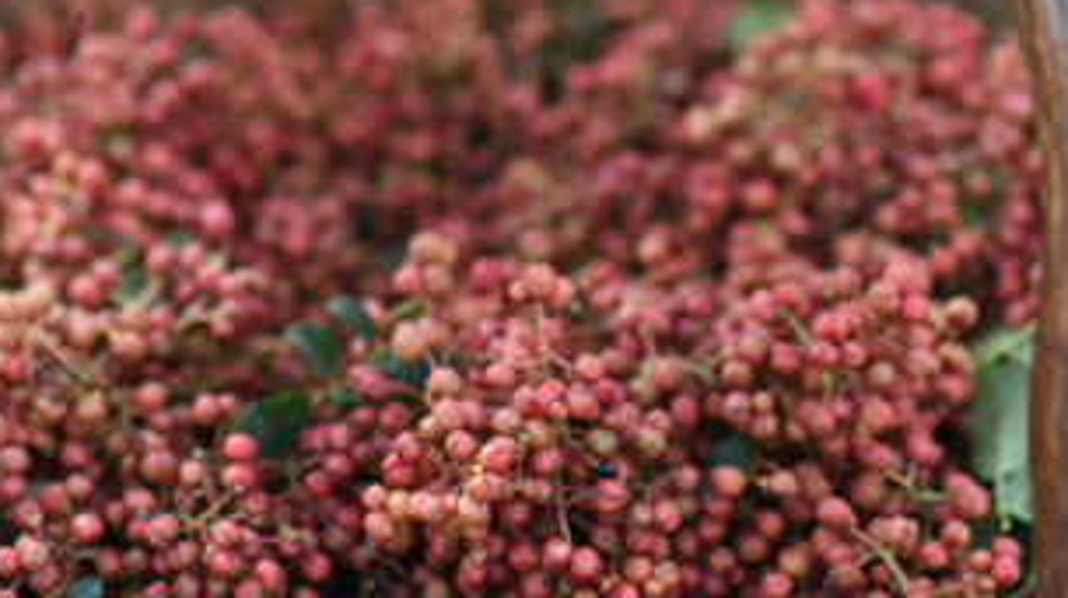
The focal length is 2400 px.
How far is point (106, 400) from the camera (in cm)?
45.3
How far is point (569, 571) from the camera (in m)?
0.414
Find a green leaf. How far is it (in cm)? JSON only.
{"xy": [1006, 421], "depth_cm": 44.8}
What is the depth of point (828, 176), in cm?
51.2
